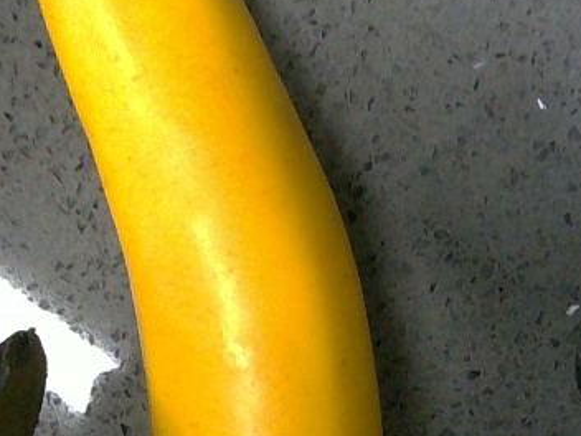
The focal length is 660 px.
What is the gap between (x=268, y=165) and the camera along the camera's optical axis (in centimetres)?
10.9

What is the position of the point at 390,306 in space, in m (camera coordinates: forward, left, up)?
(0.143, -0.021, -0.019)

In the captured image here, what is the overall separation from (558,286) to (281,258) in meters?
0.070

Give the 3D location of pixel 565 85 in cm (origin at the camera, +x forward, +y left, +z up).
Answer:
(14.9, -6.0, 2.9)

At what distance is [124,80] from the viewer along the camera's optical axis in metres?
0.107

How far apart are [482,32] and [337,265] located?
7.3cm

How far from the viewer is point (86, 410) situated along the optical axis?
13.5cm

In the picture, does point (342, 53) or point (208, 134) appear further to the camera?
point (342, 53)

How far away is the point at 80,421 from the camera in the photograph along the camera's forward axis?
5.29 inches

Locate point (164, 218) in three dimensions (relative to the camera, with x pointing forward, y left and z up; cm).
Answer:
(10.4, 2.0, 0.0)

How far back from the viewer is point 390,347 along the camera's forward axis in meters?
0.142

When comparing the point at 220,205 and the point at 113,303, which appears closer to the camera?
the point at 220,205

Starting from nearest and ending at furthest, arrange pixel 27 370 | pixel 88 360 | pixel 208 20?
pixel 27 370, pixel 208 20, pixel 88 360

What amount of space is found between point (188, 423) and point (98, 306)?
45 millimetres

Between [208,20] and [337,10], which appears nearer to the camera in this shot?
[208,20]

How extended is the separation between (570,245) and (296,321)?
2.85 inches

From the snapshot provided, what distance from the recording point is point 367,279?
14.3 centimetres

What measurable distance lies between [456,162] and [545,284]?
0.032 meters

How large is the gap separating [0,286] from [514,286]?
0.357 feet

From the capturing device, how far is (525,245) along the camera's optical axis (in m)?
0.145

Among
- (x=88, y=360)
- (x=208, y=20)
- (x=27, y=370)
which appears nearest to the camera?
(x=27, y=370)

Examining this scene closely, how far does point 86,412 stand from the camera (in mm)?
135

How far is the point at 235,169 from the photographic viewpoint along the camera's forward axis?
106mm
